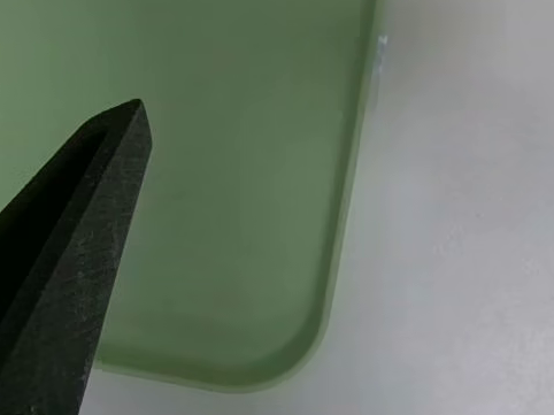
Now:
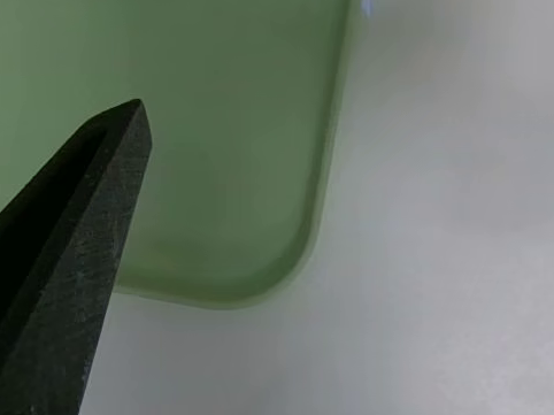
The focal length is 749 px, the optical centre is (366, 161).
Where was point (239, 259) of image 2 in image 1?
[256, 342]
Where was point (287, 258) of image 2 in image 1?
[302, 341]
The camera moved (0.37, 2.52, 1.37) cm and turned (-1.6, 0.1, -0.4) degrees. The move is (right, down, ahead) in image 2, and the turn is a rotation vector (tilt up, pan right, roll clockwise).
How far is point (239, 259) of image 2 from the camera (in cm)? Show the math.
Same point in image 1: (256, 342)
Lens distortion: small
Corrected for the turn = (256, 342) rotated by (1.6, -0.1, 0.4) degrees = (254, 319)
Parallax in y = 319 - 259 = 60 px
Pixels from centre = 319 - 161 = 158 px
Depth = (focal length · move down - pixels from centre · move ahead) / parallax = (749 · 2.52 - 158 · 1.37) / 60 = (1887.48 - 216.46) / 60 = 1671.02 / 60 = 27.9 cm
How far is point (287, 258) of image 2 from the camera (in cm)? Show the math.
Same point in image 1: (302, 341)
Lens distortion: small
Corrected for the turn = (302, 341) rotated by (1.6, -0.1, 0.4) degrees = (300, 319)
Parallax in y = 319 - 258 = 61 px
Pixels from centre = 319 - 161 = 158 px
Depth = (focal length · move down - pixels from centre · move ahead) / parallax = (749 · 2.52 - 158 · 1.37) / 61 = (1887.48 - 216.46) / 61 = 1671.02 / 61 = 27.4 cm
